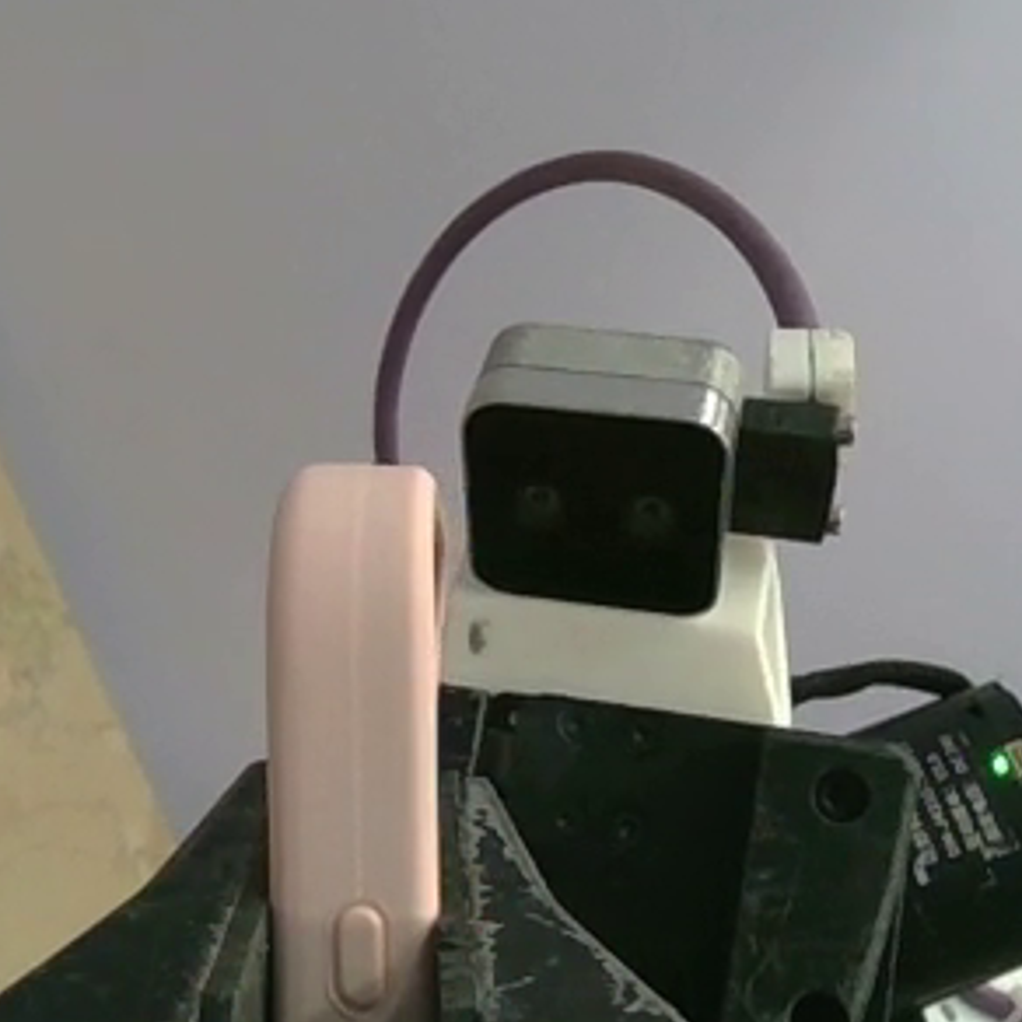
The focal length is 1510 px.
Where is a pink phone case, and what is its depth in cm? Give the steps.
Position in the image: (358, 558)
Opposite edges: (274, 924), (432, 924)
Size in the image = 432 - 274 = 158 px
Physical size ≈ 1.1 cm
Distance from the camera = focal length * physical size / size in the image = 1510 * 1.1 / 158 = 10.5 cm
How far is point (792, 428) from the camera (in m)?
0.241
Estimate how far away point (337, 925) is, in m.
0.104
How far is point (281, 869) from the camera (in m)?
0.106
